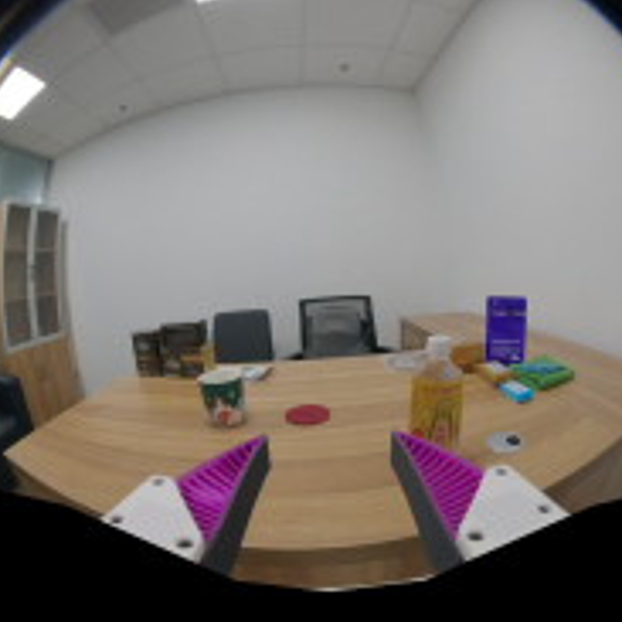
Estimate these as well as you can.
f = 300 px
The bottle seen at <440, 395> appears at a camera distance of 0.312 meters.
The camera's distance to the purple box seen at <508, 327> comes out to 0.680 meters.
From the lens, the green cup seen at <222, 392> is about 0.510 meters away.
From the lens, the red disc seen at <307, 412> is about 0.573 meters away.
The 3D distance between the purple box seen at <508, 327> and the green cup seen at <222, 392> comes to 0.725 meters.
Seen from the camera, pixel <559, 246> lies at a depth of 0.865 meters.
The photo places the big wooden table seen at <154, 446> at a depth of 0.429 meters.
